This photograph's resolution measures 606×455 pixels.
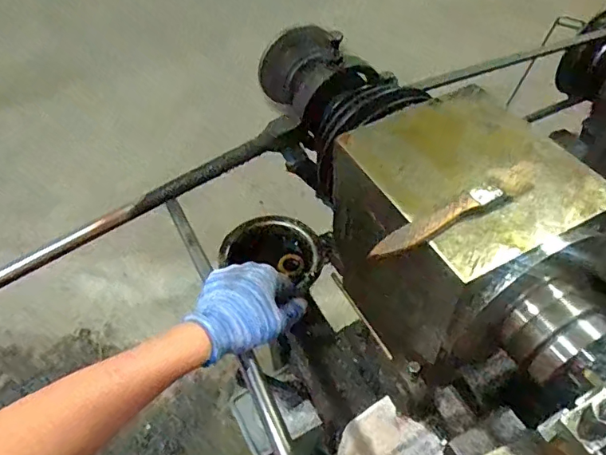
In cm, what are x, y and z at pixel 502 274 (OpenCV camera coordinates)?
(13.7, 3.2, 34.4)

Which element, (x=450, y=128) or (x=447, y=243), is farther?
(x=450, y=128)

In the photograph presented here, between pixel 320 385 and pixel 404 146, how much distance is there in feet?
1.17

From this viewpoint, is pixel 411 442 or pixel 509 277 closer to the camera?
pixel 509 277

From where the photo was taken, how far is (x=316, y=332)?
66.2cm

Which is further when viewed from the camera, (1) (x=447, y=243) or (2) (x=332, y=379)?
(2) (x=332, y=379)

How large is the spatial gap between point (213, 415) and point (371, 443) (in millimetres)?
896

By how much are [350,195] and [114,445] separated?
1.10 metres

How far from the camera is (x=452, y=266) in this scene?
338 millimetres

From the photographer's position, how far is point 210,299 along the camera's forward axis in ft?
1.55

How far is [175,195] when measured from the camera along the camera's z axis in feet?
1.81

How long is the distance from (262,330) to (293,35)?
1.138 ft

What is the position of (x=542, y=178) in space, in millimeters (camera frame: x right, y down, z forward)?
(185, -38, 387)

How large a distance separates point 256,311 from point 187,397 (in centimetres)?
104.9

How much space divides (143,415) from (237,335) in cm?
105.7

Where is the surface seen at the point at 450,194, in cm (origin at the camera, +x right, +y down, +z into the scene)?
(11.3, -2.5, 38.4)

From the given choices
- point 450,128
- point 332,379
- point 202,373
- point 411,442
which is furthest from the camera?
point 202,373

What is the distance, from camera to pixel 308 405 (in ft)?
2.10

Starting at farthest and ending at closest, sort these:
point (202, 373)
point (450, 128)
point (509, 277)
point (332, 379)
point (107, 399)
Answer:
point (202, 373), point (332, 379), point (450, 128), point (107, 399), point (509, 277)

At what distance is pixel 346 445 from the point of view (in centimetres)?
57.5

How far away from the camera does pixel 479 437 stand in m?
0.42

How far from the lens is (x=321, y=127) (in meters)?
0.57

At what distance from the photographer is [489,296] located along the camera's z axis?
0.35m
